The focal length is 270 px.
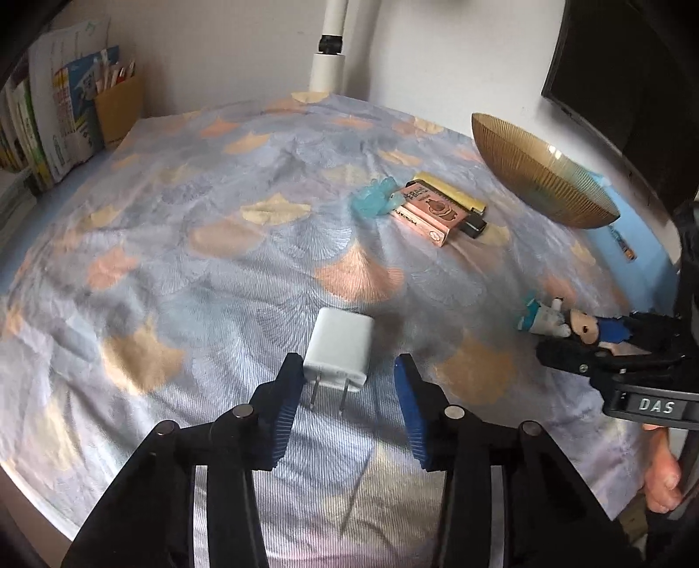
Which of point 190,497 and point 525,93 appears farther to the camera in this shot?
point 525,93

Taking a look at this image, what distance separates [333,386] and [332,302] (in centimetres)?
5.0

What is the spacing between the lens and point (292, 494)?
0.283ft

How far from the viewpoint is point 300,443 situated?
0.332 ft

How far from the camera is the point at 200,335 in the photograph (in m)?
0.125

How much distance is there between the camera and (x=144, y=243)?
0.516 ft

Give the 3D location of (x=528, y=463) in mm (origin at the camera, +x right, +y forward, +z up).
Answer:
(49, 48, -46)

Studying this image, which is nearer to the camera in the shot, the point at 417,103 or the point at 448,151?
the point at 448,151

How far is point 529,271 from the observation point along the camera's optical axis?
0.193 metres

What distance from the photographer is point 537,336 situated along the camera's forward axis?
0.152 meters

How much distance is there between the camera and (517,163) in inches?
8.71

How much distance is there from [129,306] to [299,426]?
125 millimetres

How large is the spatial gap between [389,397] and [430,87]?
470 millimetres

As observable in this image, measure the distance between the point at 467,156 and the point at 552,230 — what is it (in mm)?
166

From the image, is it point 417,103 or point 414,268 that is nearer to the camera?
point 414,268

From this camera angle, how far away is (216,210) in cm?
18.7

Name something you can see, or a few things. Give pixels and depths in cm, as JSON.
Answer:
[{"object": "patterned tablecloth", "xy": [183, 244], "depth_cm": 16.2}]

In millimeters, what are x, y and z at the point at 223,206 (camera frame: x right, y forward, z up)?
(-98, 190, 68)
